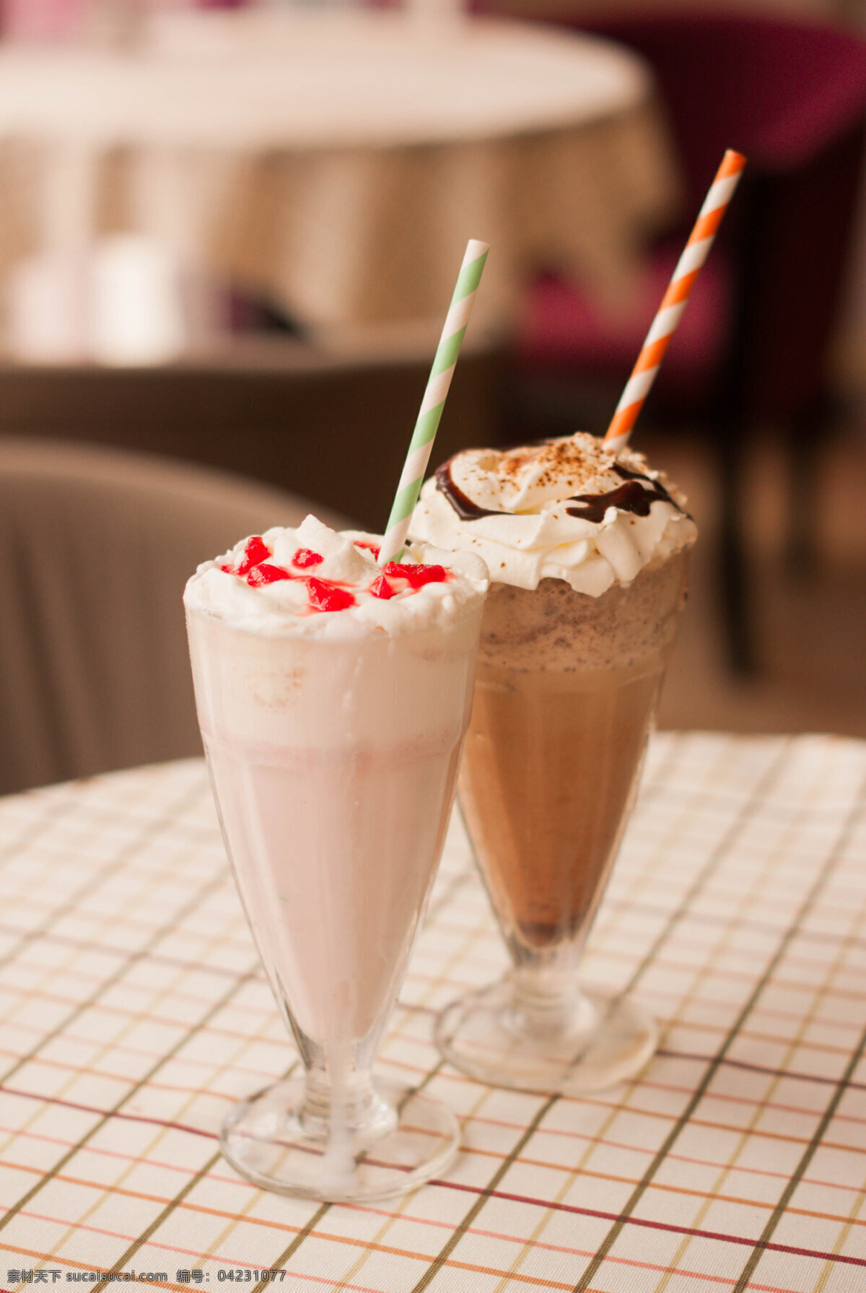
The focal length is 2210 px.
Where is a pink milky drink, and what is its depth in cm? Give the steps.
Location: (335, 822)
Opposite edges: (325, 528), (340, 1195)
Size in the image = sqrt((340 - 325)**2 + (1195 - 528)**2) = 667 px
Actual size ~ 19.1 cm
Distance from the camera = focal length * actual size / size in the image = 2210 * 19.1 / 667 = 63.3 cm
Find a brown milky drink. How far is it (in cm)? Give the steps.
Location: (557, 735)
Opposite edges: (542, 1086), (568, 440)
Size in the image = sqrt((568 - 542)**2 + (1086 - 440)**2) = 647 px
Actual size ~ 20.4 cm
Distance from the camera = focal length * actual size / size in the image = 2210 * 20.4 / 647 = 69.7 cm
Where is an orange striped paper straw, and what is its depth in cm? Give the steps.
Location: (674, 299)
Opposite edges: (612, 446), (736, 154)
Size in the image = sqrt((736 - 612)**2 + (446 - 154)**2) = 317 px
Actual size ~ 10.1 cm
Distance from the camera = focal length * actual size / size in the image = 2210 * 10.1 / 317 = 70.4 cm
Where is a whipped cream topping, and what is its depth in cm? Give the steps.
Location: (333, 586)
Opposite edges: (189, 583), (486, 586)
Size in the image = sqrt((486 - 189)**2 + (586 - 583)**2) = 297 px
Actual size ~ 8.3 cm
Distance from the camera = focal length * actual size / size in the image = 2210 * 8.3 / 297 = 61.8 cm
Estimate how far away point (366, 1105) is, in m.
0.677
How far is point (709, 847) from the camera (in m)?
0.853
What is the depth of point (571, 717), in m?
0.689
